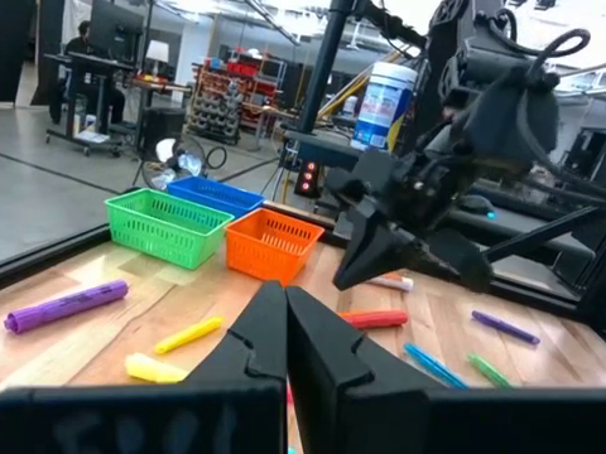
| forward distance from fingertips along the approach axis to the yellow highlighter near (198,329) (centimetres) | 18 |
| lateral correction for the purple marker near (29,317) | left |
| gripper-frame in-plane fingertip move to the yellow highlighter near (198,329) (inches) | left: 2; down: 5 |
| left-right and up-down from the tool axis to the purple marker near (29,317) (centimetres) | left: 17; down: 10 |
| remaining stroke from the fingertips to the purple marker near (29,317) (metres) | 0.15 |
